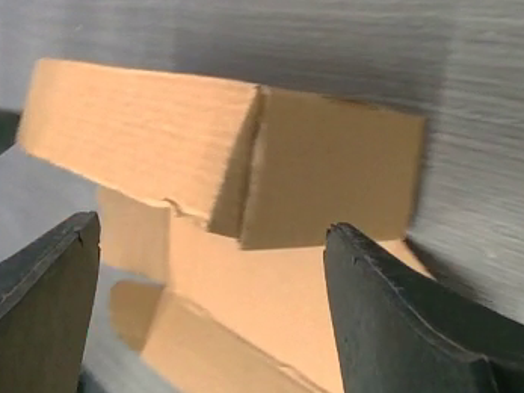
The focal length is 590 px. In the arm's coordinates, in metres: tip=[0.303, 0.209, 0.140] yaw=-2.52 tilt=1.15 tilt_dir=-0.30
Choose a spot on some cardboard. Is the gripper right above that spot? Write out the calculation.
Cardboard: pixel (268, 165)
Where the gripper would land: (474, 194)
Gap right in the picture ≈ -0.020 m
Gap up in the picture ≈ 0.013 m
Picture right, in the arm's axes = (cos(yaw), sin(yaw)) = (cos(-2.52), sin(-2.52)) = (-0.813, -0.582)
Picture up, in the arm's axes = (-sin(yaw), cos(yaw)) = (0.582, -0.813)
Move = gap right × picture right + gap up × picture up = -0.020 × (-0.813, -0.582) + 0.013 × (0.582, -0.813) = (0.024, 0.001) m
Goal = tip + move = (0.303, 0.209) + (0.024, 0.001) = (0.327, 0.210) m
Distance to move = √(0.024² + 0.001²) = 0.024 m
Lined up (within 0.02 m)? 0.024 ≥ 0.02, so no
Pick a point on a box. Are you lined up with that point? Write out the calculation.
Box: pixel (230, 322)
Where the gripper would land: (474, 194)
Gap right in the picture ≈ -0.146 m
Gap up in the picture ≈ -0.089 m
Picture right, in the arm's axes = (cos(yaw), sin(yaw)) = (cos(-2.52), sin(-2.52)) = (-0.813, -0.582)
Picture up, in the arm's axes = (-sin(yaw), cos(yaw)) = (0.582, -0.813)
Move = gap right × picture right + gap up × picture up = -0.146 × (-0.813, -0.582) + (-0.089) × (0.582, -0.813) = (0.067, 0.157) m
Goal = tip + move = (0.303, 0.209) + (0.067, 0.157) = (0.370, 0.366) m
Distance to move = √(0.067² + 0.157²) = 0.171 m
Lined up (within 0.02 m)? 0.171 ≥ 0.02, so no
